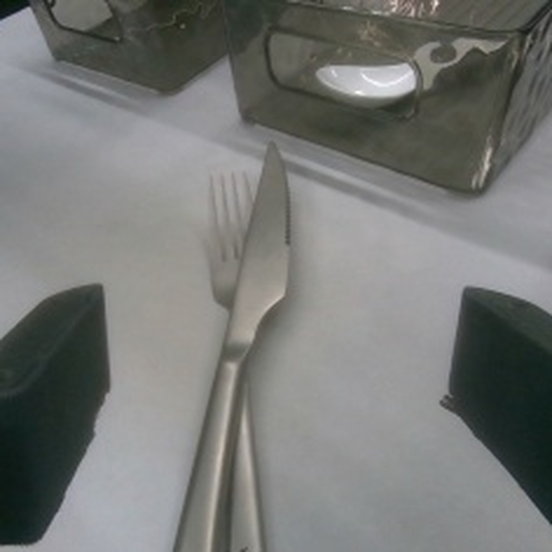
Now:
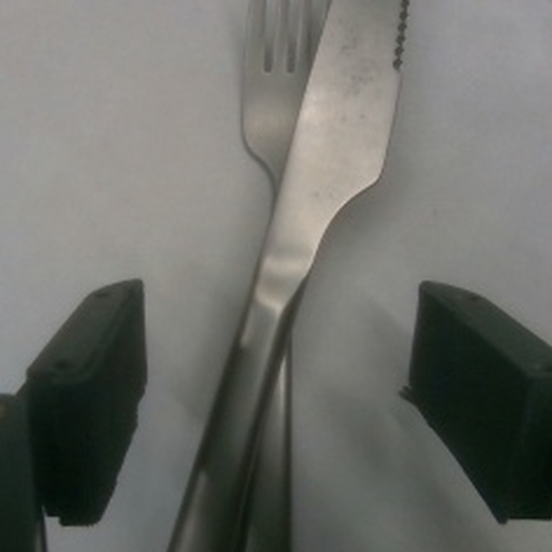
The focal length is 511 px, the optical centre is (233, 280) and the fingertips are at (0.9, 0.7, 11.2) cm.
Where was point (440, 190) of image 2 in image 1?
[331, 304]
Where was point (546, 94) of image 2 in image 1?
[382, 249]
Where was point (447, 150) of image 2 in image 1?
[332, 284]
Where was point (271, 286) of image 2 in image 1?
[230, 355]
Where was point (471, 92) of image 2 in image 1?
[340, 255]
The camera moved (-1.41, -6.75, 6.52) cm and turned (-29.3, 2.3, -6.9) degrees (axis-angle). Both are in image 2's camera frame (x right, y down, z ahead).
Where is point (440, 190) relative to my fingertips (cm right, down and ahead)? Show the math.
In image 1: (331, 304)
Lens distortion: small
With the camera's turn undone = (331, 304) rotated by (29.3, -2.3, 6.9) degrees = (332, 38)
Parallax in y = 38 - 190 = -152 px
Pixels from centre = 38 - 280 = -242 px
Depth = (focal length * move down - pixels from centre * move ahead) / parallax = (511 * (-6.75) - (-242) * 6.52) / (-152) = (-3449.25 - (-1577.84)) / (-152) = -1871.41 / (-152) = 12.3 cm
Right of the camera = (x - centre x) * depth / focal length = (440 - 233) * 12.3 / 511 = 5.0 cm
Down from the camera = (y - centre y) * depth / focal length = (190 - 280) * 12.3 / 511 = -2.2 cm
From the fingertips = (right, down, depth) - fingertips = (5.0, -2.2, 12.3) - (0.9, 0.7, 11.2) = (4.1, -2.9, 1.1) cm
Is that point where the fingertips would close? no
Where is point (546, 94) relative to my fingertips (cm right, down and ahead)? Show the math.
In image 1: (382, 249)
Lens distortion: small
With the camera's turn undone = (382, 249) rotated by (29.3, -2.3, 6.9) degrees = (404, -24)
Parallax in x = 404 - 546 = -142 px
Pixels from centre = 404 - 233 = 171 px
Depth = (focal length * move right - pixels from centre * move ahead) / parallax = (511 * (-1.41) - 171 * 6.52) / (-142) = (-720.51 - 1114.92) / (-142) = -1835.43 / (-142) = 12.9 cm
Right of the camera = (x - centre x) * depth / focal length = (546 - 233) * 12.9 / 511 = 7.9 cm
Down from the camera = (y - centre y) * depth / focal length = (94 - 280) * 12.9 / 511 = -4.7 cm
From the fingertips = (right, down, depth) - fingertips = (7.9, -4.7, 12.9) - (0.9, 0.7, 11.2) = (7.0, -5.4, 1.7) cm
Is that point where the fingertips would close? no
